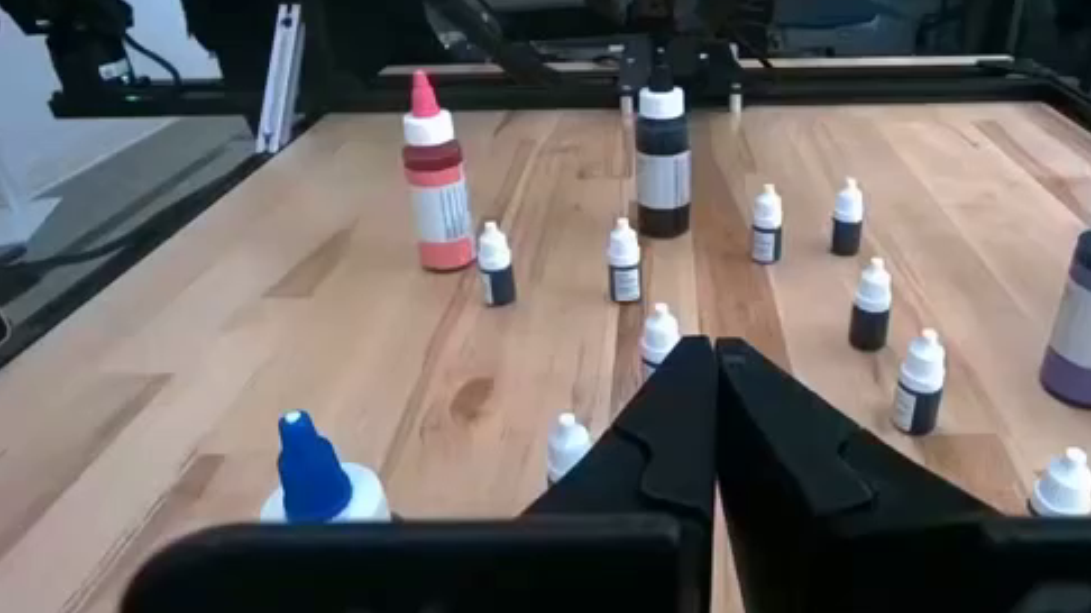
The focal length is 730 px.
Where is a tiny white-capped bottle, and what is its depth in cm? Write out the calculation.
Pixel: (625, 252)
Edge pixels: (624, 218), (624, 302)
Size in pixels = 302 − 218 = 84 px
Actual size ≈ 4.7 cm
Distance = focal length × actual size ÷ size in pixels = 730 × 4.7 ÷ 84 = 40.8 cm
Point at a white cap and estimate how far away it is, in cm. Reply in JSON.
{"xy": [1065, 488], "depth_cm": 23.6}
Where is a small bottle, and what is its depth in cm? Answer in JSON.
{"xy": [923, 364], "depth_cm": 29.9}
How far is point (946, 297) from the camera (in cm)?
41.0
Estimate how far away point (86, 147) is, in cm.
241.7
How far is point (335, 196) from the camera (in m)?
0.55
